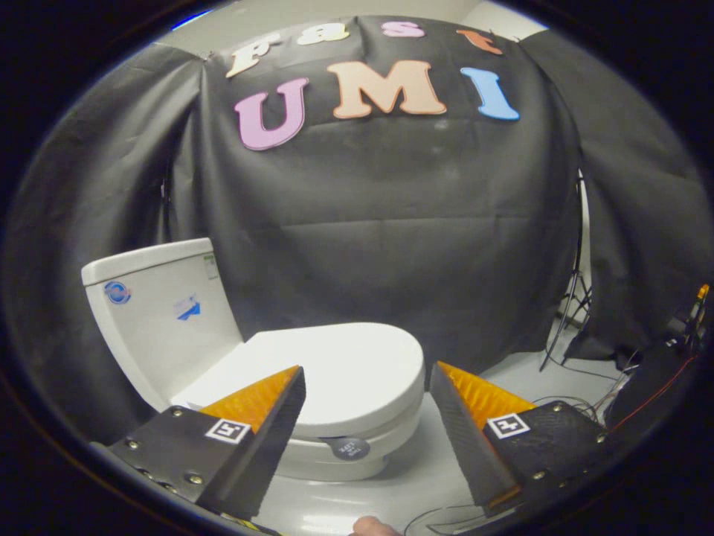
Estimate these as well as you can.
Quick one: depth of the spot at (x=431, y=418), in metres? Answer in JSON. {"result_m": 0.540}
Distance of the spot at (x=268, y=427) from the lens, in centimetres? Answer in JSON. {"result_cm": 7.3}
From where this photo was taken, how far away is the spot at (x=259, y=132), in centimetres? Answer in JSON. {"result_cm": 63.6}
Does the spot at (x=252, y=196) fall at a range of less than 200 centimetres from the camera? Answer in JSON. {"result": true}
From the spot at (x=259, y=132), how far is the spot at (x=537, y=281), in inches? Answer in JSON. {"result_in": 43.8}
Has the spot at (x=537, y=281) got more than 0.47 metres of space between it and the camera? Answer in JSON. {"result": true}
